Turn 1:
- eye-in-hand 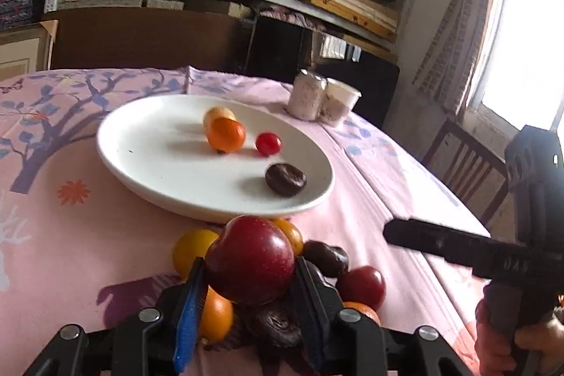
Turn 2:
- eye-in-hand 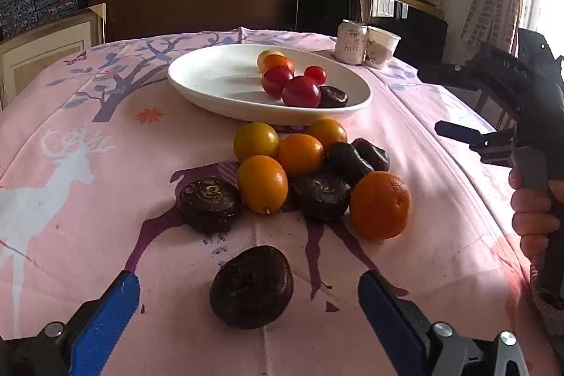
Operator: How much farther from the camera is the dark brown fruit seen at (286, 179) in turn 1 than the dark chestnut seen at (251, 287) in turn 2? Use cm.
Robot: 13.6 cm.
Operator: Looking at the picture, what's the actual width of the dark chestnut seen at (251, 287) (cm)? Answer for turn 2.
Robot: ~4.3 cm.
